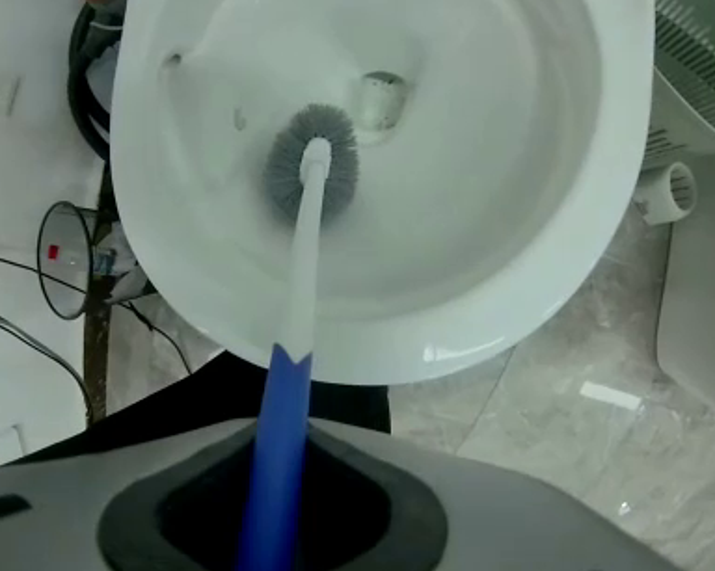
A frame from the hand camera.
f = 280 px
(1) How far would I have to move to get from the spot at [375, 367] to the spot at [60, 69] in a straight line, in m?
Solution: 0.826m
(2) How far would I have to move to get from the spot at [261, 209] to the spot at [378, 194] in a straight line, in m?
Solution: 0.117m
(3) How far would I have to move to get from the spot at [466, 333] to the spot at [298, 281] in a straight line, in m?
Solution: 0.089m
